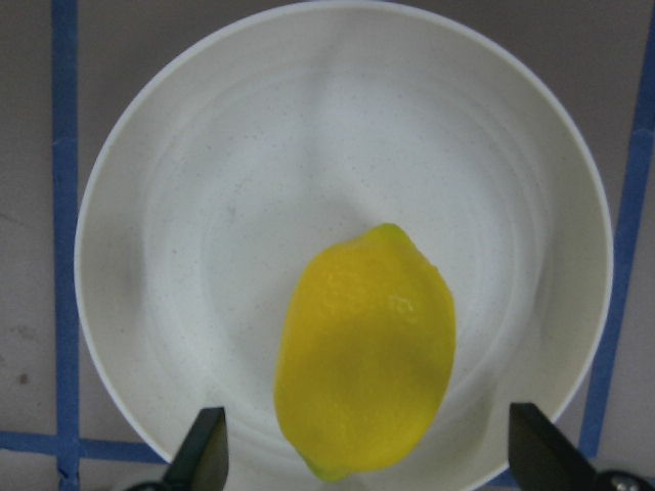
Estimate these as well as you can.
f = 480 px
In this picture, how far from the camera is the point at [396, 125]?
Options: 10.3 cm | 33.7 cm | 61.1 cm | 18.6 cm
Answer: 18.6 cm
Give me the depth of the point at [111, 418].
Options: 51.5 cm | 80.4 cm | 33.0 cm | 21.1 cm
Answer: 21.1 cm
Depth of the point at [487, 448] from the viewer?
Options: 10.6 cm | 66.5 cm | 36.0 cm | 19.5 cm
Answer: 19.5 cm
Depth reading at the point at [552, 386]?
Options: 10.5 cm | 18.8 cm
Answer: 18.8 cm
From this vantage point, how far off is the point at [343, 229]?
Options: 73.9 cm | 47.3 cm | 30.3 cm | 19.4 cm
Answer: 19.4 cm
